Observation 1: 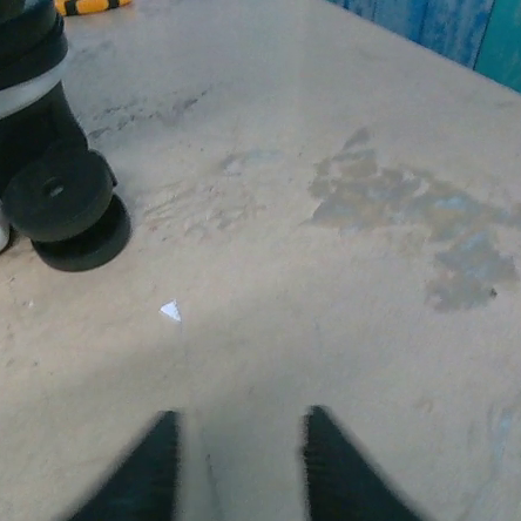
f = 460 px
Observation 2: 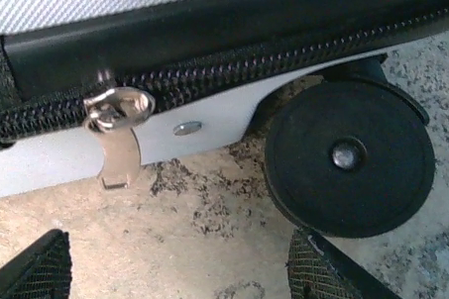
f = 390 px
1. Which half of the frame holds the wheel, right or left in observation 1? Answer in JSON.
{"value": "left"}
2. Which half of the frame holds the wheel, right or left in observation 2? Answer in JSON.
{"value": "right"}
